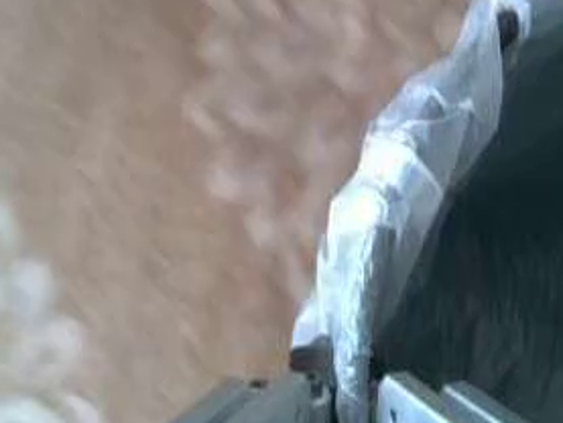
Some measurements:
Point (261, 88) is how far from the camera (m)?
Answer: 0.532 m
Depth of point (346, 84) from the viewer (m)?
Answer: 0.527 m
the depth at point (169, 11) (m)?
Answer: 0.558 m
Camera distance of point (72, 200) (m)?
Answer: 0.515 m
